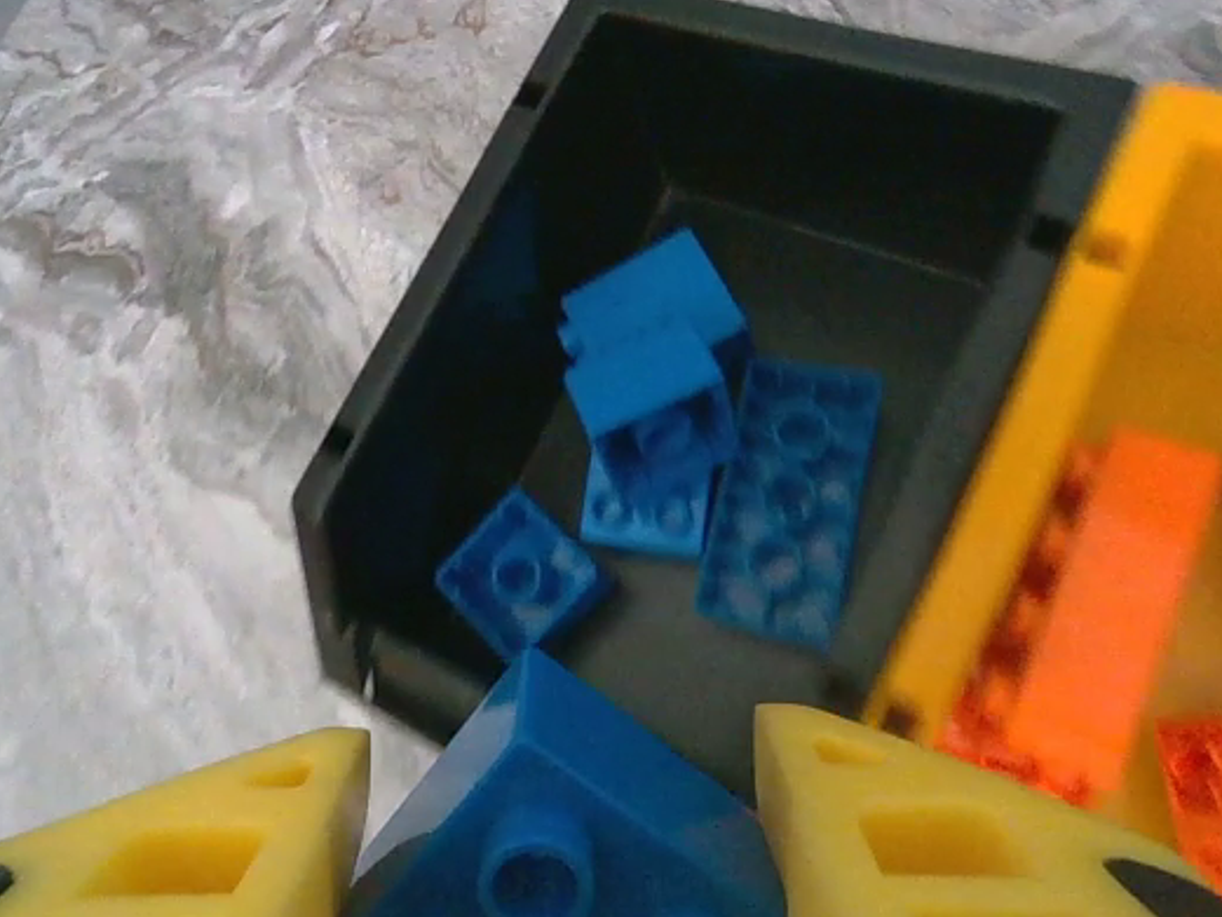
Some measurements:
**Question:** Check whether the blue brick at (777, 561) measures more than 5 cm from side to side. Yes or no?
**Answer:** no

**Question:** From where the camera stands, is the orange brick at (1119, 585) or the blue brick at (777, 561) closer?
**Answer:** the orange brick

